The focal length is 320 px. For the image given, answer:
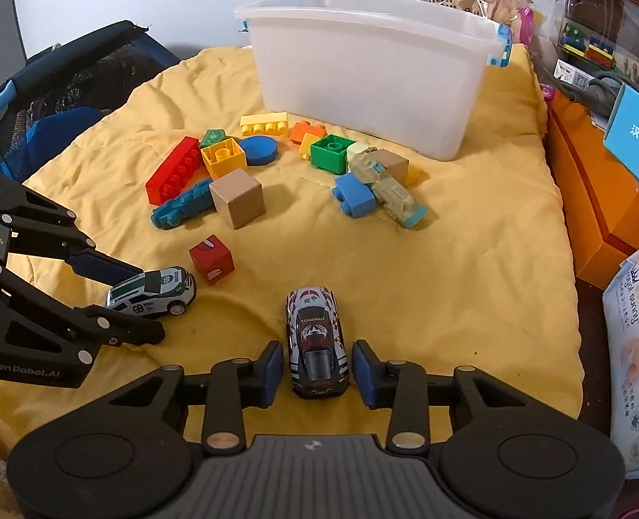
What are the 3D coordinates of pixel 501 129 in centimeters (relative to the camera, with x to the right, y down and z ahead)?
(22.2, -16.2, 31.8)

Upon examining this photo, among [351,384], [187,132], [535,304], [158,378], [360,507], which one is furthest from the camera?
[187,132]

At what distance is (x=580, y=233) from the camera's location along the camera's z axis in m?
0.213

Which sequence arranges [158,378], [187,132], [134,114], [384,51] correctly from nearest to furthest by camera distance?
[158,378]
[384,51]
[187,132]
[134,114]

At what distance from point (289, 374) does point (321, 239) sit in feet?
0.329

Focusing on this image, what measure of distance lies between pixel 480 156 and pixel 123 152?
1.286ft

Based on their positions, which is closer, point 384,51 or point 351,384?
point 351,384

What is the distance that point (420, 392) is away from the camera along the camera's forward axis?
0.075 metres

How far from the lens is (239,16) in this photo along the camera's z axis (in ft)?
0.802

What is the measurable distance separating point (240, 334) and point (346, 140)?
0.187 meters

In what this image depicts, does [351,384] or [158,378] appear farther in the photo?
[351,384]

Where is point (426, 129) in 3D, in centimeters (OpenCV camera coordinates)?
(10.1, -12.5, 27.0)

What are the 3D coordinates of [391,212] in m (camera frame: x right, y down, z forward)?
(0.052, -0.034, 0.221)

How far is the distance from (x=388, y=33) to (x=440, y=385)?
25.8 centimetres

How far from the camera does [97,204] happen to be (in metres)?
0.247

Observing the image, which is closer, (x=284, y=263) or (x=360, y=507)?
(x=360, y=507)

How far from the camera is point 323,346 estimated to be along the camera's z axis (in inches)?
5.24

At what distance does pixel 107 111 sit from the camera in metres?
0.683

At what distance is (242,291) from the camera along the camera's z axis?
7.44 inches

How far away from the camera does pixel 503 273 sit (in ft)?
0.630

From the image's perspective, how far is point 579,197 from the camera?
22.6cm

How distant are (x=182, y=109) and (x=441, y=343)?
1.363ft

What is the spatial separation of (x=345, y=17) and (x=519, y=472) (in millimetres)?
291
